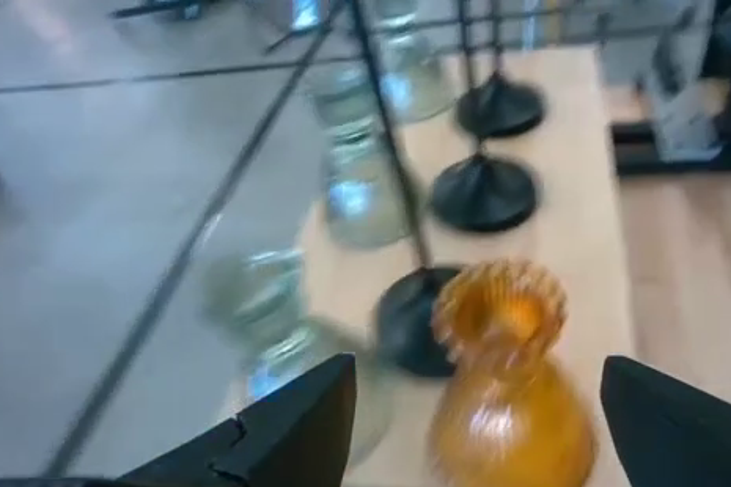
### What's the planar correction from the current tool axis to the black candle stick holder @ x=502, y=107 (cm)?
Right by 4 centimetres, up by 5 centimetres.

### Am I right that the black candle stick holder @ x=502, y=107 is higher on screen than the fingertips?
Yes.

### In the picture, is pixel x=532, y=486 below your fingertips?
Yes.

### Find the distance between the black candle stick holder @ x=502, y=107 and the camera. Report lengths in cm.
36 centimetres.

